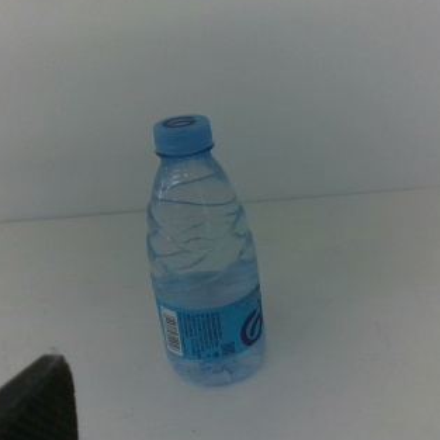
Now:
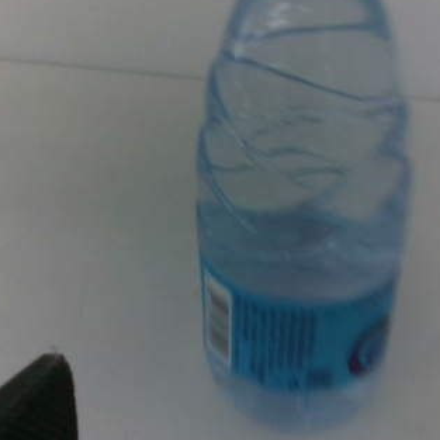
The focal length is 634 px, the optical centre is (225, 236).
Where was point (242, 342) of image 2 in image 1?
[185, 338]
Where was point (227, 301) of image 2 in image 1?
[174, 317]
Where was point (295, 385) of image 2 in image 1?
[217, 356]
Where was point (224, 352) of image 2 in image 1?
[177, 348]
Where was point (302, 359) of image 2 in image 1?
[217, 338]
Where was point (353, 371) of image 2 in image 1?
[245, 342]
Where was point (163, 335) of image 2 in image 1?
[142, 359]
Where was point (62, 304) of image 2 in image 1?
[76, 356]
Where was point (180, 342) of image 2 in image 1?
[152, 360]
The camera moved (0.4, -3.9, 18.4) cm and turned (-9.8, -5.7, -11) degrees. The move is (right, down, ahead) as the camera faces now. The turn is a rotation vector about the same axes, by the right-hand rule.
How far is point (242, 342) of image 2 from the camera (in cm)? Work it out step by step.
Match in image 1: (185, 338)
Lens distortion: small
With the camera's turn undone = (185, 338) rotated by (9.8, 5.7, 11) degrees = (240, 226)
Disparity in y = 226 - 342 = -116 px
Pixels from centre = 226 - 236 = -10 px
Depth = (focal length * move down - pixels from centre * move ahead) / disparity = (634 * (-3.9) - (-10) * 18.4) / (-116) = (-2472.6 - (-184)) / (-116) = -2288.6 / (-116) = 19.7 cm
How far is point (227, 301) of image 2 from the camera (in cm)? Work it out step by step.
Match in image 1: (174, 317)
Lens distortion: small
With the camera's turn undone = (174, 317) rotated by (9.8, 5.7, 11) degrees = (233, 204)
Disparity in y = 204 - 301 = -97 px
Pixels from centre = 204 - 236 = -32 px
Depth = (focal length * move down - pixels from centre * move ahead) / disparity = (634 * (-3.9) - (-32) * 18.4) / (-97) = (-2472.6 - (-588.8)) / (-97) = -1883.8 / (-97) = 19.4 cm
